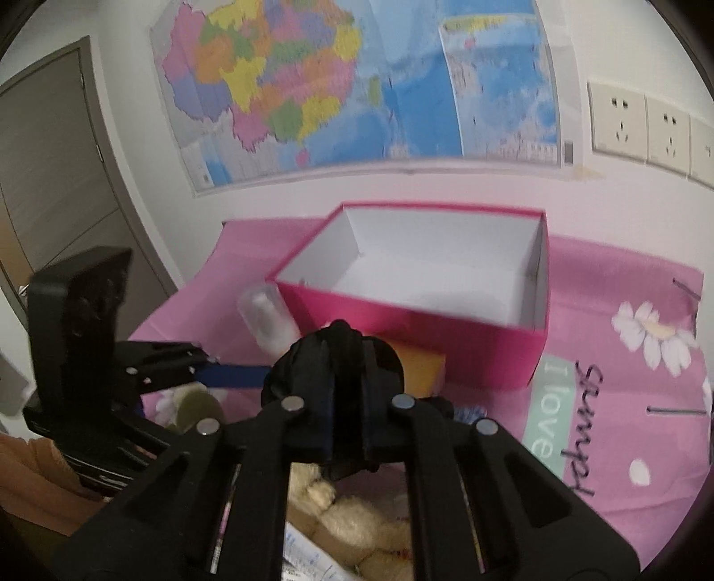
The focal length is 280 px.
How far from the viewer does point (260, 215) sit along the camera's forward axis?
62.8cm

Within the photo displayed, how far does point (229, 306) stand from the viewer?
1.469 ft

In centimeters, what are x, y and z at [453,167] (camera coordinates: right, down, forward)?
(14.3, -15.2, 32.8)

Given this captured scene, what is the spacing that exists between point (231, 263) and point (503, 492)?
24.86 inches

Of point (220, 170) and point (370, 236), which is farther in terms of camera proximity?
point (220, 170)

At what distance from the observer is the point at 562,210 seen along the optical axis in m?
0.266

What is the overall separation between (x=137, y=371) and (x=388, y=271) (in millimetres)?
339

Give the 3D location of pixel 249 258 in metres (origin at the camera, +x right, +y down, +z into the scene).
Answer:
(-0.214, -0.048, 0.582)

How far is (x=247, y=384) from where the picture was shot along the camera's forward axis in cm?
18.0

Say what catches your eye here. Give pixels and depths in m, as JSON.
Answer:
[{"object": "cloth", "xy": [470, 414], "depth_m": 0.170}]

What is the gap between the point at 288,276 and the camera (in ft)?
1.081

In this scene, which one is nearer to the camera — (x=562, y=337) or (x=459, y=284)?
(x=562, y=337)

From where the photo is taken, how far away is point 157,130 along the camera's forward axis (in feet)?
2.224

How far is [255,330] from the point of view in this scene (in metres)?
0.249

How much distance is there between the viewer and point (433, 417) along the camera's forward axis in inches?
2.83

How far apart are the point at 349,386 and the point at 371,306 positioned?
13.0 cm

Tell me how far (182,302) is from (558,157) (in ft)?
2.259

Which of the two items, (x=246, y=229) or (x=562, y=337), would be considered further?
(x=246, y=229)
